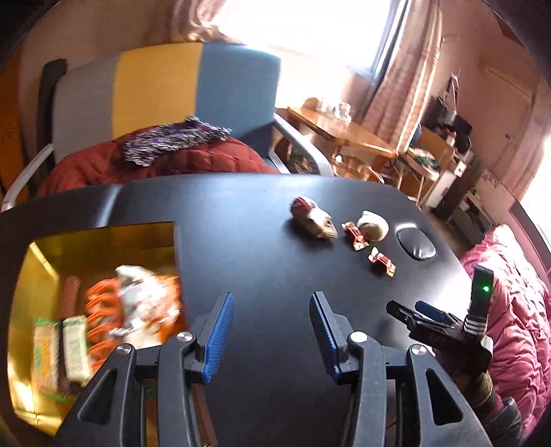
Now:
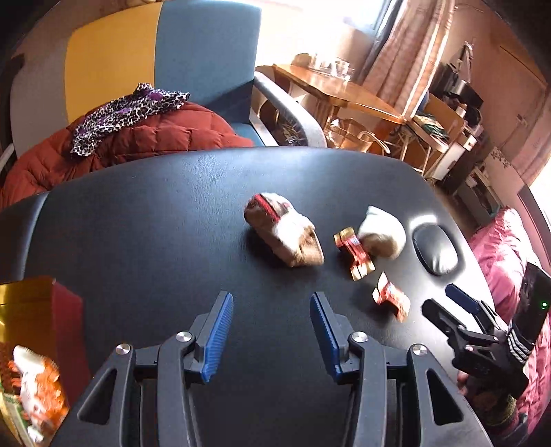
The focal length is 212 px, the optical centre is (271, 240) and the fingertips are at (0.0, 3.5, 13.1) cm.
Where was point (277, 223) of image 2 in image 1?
[310, 212]
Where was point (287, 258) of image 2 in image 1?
[315, 231]
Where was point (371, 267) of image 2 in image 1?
[366, 244]
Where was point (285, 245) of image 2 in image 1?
[315, 223]
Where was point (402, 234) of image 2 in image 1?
[385, 225]
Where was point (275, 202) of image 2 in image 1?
[308, 201]
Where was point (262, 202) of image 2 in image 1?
[301, 201]
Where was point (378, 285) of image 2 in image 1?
[371, 252]
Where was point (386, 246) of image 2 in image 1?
[375, 232]
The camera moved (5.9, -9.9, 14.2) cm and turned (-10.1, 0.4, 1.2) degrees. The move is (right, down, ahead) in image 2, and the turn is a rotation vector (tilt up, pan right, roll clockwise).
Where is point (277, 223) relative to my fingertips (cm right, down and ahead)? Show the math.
In image 1: (310, 212)
Lens distortion: small
Corrected for the turn = (310, 212) rotated by (10.1, -0.4, -1.2) degrees = (309, 172)
Parallax in y = 172 - 223 = -51 px
Pixels from centre = 172 - 240 = -68 px
Depth = (focal length * move down - pixels from centre * move ahead) / parallax = (212 * (-9.9) - (-68) * 14.2) / (-51) = (-2098.8 - (-965.6)) / (-51) = -1133.2 / (-51) = 22.2 cm
Right of the camera = (x - centre x) * depth / focal length = (277 - 271) * 22.2 / 212 = 0.6 cm
Down from the camera = (y - centre y) * depth / focal length = (223 - 240) * 22.2 / 212 = -1.8 cm
From the fingertips = (right, down, depth) - fingertips = (0.6, -1.8, 22.2) - (0.0, 3.5, 13.1) = (0.6, -5.3, 9.1) cm
Between the fingers? no
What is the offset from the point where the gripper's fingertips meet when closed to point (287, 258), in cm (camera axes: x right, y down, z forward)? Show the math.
In image 1: (315, 231)
Lens distortion: small
Corrected for the turn = (315, 231) rotated by (10.1, -0.4, -1.2) degrees = (314, 192)
Parallax in y = 192 - 258 = -66 px
Pixels from centre = 192 - 240 = -48 px
Depth = (focal length * move down - pixels from centre * move ahead) / parallax = (212 * (-9.9) - (-48) * 14.2) / (-66) = (-2098.8 - (-681.6)) / (-66) = -1417.2 / (-66) = 21.5 cm
Right of the camera = (x - centre x) * depth / focal length = (287 - 271) * 21.5 / 212 = 1.6 cm
Down from the camera = (y - centre y) * depth / focal length = (258 - 240) * 21.5 / 212 = 1.8 cm
From the fingertips = (right, down, depth) - fingertips = (1.6, 1.8, 21.5) - (0.0, 3.5, 13.1) = (1.6, -1.7, 8.4) cm
Between the fingers? no
